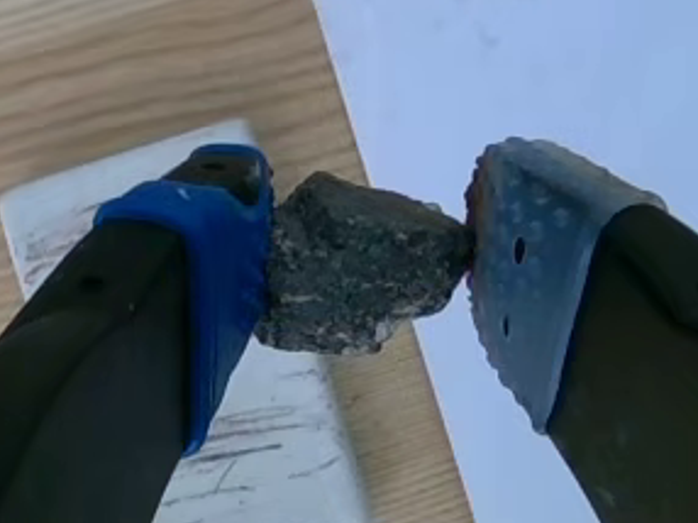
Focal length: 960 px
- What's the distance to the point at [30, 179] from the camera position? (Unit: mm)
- 231 millimeters.
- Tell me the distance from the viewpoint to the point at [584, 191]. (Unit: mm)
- 117 millimeters.
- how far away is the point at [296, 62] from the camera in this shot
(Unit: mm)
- 232 millimeters.
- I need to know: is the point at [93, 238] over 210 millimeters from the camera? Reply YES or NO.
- NO.
